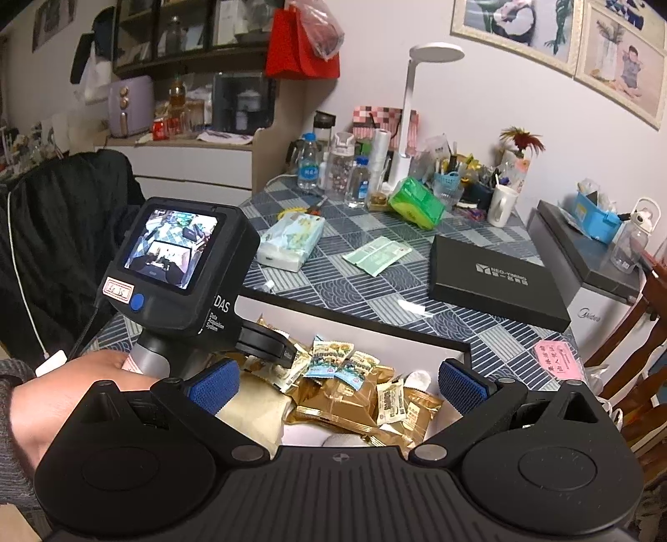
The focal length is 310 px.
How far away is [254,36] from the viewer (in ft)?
2.708

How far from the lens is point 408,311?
0.550 m

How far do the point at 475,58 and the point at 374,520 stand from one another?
1303mm

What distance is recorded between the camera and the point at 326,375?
1.055 feet

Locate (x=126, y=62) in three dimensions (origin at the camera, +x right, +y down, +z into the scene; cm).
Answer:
(-104.3, -109.9, 93.8)

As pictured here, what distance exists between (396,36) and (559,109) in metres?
0.689

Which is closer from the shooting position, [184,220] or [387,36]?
[184,220]

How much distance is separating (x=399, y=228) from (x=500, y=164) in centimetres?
58.8

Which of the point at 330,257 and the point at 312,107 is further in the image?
the point at 312,107

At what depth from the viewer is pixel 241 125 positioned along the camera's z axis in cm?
98.0

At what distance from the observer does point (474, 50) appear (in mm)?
830

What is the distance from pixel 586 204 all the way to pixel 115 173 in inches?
56.49

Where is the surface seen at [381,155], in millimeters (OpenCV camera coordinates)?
(116, -376, 831)

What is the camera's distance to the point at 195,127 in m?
1.001

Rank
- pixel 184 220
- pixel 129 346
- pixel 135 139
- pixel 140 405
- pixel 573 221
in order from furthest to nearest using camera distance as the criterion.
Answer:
1. pixel 135 139
2. pixel 573 221
3. pixel 129 346
4. pixel 184 220
5. pixel 140 405

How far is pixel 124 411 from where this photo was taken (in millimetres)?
63

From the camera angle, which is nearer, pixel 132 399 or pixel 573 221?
pixel 132 399

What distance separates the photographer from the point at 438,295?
0.571 metres

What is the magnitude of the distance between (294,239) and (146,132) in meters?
1.139

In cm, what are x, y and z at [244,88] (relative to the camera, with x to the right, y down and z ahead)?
(-33.7, -70.1, 89.7)

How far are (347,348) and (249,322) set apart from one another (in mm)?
200

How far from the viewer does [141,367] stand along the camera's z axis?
5.78 inches

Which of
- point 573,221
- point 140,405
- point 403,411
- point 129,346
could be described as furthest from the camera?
point 573,221
